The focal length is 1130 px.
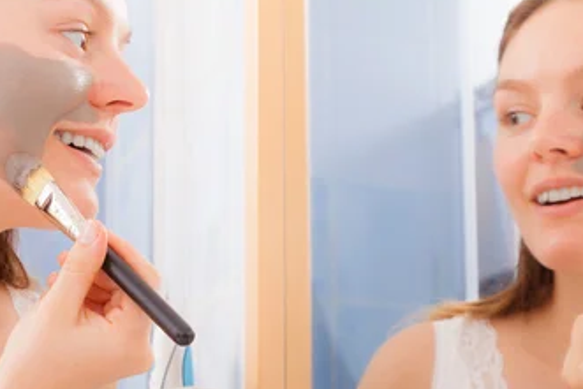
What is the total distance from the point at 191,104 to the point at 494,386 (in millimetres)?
355

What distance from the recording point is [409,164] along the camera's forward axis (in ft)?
3.34

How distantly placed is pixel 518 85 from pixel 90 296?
41 cm

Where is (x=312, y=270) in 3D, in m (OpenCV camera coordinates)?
(0.02, 0.07, 0.99)

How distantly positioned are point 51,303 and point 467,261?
1.22 ft

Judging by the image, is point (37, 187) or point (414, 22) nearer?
point (37, 187)

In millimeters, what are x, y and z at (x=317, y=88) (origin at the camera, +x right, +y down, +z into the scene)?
(24, -95, 1021)

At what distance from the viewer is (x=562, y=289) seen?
3.17 feet

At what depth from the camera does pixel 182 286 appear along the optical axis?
3.10 ft

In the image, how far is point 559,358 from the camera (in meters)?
0.95

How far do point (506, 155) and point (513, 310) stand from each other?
0.14 metres

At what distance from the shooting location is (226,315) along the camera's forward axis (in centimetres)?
97

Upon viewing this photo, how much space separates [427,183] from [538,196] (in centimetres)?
10

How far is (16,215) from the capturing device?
0.88m

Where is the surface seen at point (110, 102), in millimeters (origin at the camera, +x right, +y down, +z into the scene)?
(-145, -73, 915)

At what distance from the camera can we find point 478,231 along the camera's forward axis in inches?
39.3

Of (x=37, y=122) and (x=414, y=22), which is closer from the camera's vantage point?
(x=37, y=122)

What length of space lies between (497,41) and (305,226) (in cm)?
24

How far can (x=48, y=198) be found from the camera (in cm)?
87

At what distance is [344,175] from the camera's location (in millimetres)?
1013

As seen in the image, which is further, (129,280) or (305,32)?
(305,32)
